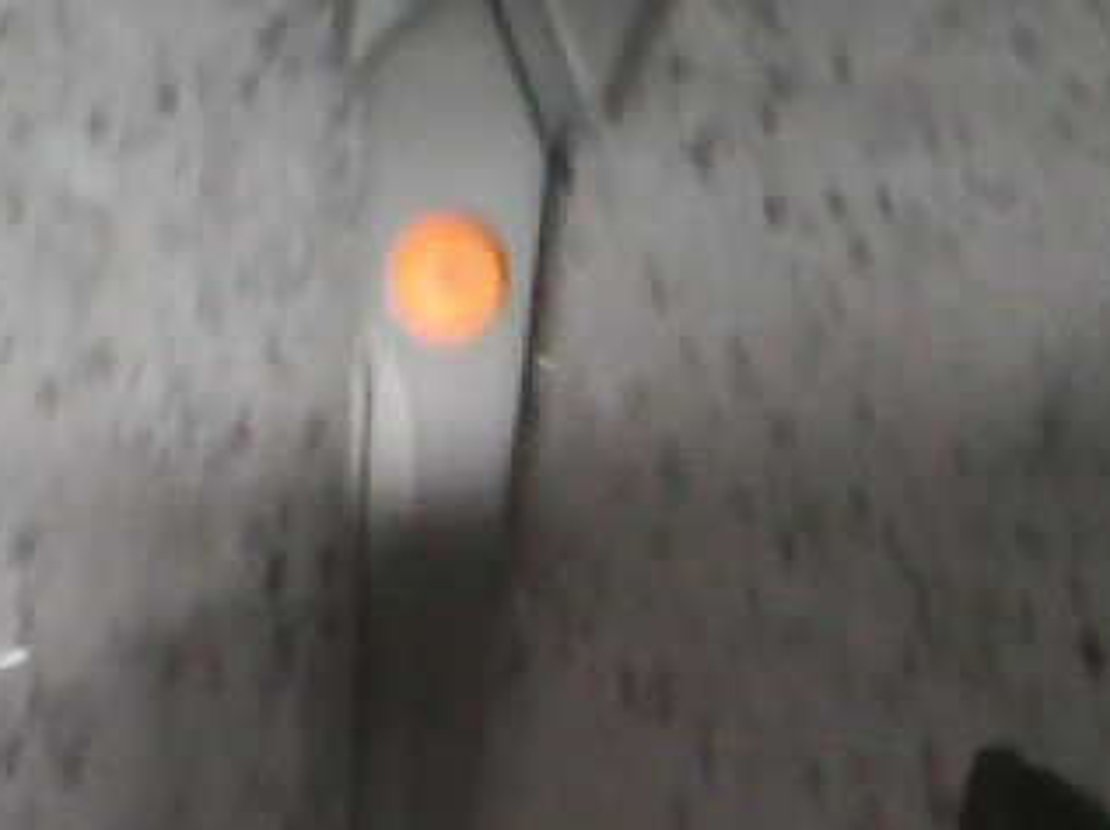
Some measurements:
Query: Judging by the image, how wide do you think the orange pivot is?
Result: 1.0 cm
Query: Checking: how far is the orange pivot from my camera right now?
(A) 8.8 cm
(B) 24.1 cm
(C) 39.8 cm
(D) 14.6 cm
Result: D
